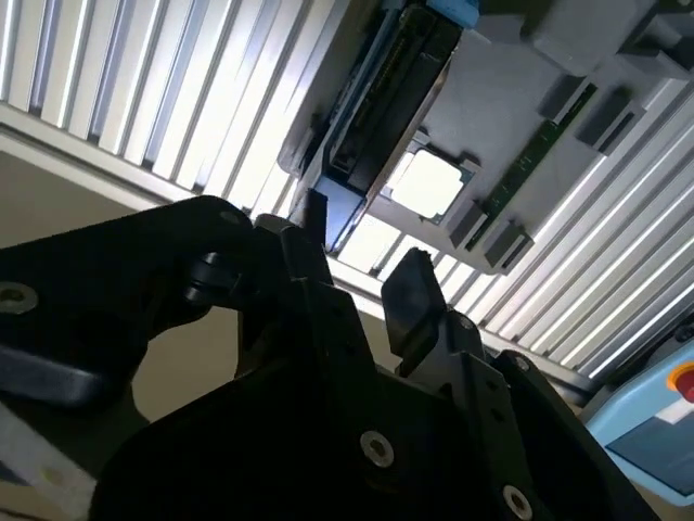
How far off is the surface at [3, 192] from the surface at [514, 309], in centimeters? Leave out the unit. 43.9
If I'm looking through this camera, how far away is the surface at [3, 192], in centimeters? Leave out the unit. 33.3
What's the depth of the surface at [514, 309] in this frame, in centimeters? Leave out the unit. 39.4
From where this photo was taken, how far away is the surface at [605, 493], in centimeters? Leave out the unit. 8.1
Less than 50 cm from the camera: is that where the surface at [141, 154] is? Yep.
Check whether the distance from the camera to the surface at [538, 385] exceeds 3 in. Yep.
